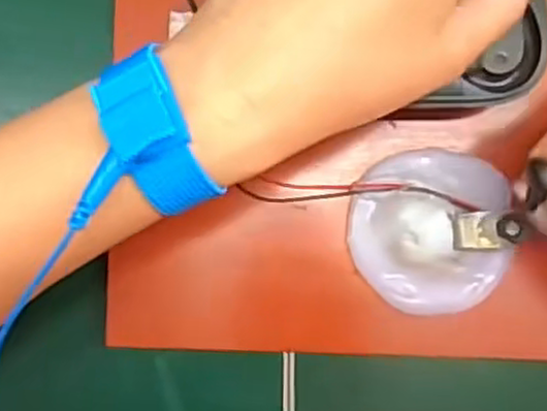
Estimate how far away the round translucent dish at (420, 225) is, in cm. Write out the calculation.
Opposite edges: (347, 247), (514, 247)
True size ≈ 6.4 cm
Size in pixels = 514 - 347 = 167 px
Focal length ≈ 740 px
Distance from the camera = focal length × true size / size in pixels = 740 × 6.4 / 167 = 28.4 cm
